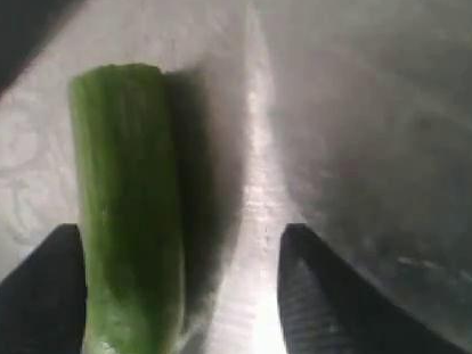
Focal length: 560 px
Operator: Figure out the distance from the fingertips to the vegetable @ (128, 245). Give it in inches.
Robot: 0.6
